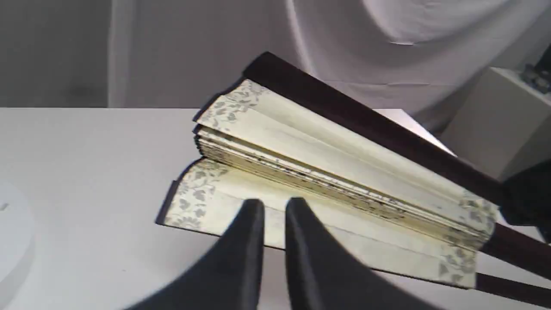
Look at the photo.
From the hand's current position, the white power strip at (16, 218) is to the left.
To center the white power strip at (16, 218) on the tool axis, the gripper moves 7.4 in left and 3.5 in down.
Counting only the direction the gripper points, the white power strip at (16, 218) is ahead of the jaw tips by 5.7 in.
